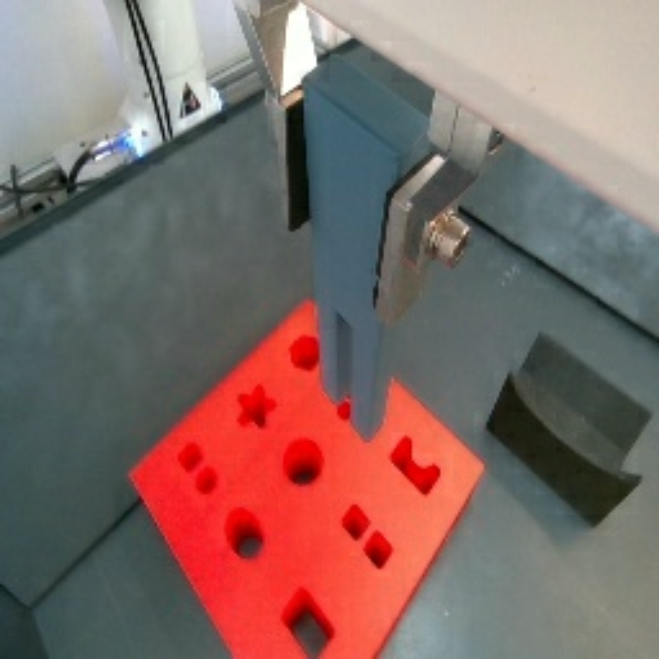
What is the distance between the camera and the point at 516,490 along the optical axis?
40.5cm

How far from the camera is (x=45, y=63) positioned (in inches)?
28.54

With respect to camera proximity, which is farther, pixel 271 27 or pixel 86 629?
pixel 86 629

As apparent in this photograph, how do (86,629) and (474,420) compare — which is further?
(474,420)

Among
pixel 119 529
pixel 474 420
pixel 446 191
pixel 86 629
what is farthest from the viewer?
pixel 474 420

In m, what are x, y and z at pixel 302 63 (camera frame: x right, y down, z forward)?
(-0.006, -0.065, 0.128)

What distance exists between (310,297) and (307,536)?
0.232 meters

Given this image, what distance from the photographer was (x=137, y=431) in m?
0.401

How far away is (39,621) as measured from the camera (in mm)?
352

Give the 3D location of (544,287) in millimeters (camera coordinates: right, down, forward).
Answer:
(304, -46, 546)

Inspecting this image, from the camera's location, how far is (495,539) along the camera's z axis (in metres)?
0.381

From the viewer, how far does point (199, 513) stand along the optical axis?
346 millimetres

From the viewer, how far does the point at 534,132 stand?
0.067 metres

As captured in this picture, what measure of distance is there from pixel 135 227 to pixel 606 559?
1.674 ft

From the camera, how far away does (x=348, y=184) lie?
0.130m

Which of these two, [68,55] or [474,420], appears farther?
[68,55]

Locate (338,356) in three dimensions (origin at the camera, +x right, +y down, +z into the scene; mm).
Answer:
(9, 9, 209)

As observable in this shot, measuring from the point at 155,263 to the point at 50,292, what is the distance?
0.094 m

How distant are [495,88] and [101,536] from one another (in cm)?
43.6

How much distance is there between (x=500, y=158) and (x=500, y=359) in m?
0.243

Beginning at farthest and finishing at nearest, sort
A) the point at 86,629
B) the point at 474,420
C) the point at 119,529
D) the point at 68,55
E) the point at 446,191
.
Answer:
the point at 68,55
the point at 474,420
the point at 119,529
the point at 86,629
the point at 446,191

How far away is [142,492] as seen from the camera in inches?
14.00

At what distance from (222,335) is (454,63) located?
39.9 cm
